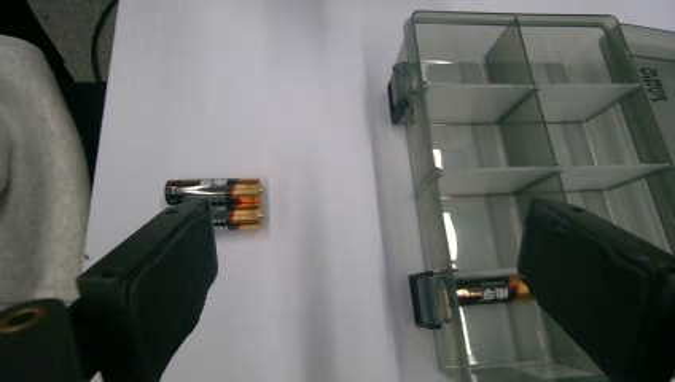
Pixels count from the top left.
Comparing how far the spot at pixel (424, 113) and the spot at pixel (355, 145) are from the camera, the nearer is the spot at pixel (424, 113).
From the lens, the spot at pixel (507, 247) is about 20 centimeters away.
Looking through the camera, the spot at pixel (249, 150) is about 20 centimeters away.
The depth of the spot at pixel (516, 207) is 21 centimeters.
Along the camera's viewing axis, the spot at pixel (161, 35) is 22 centimeters out.
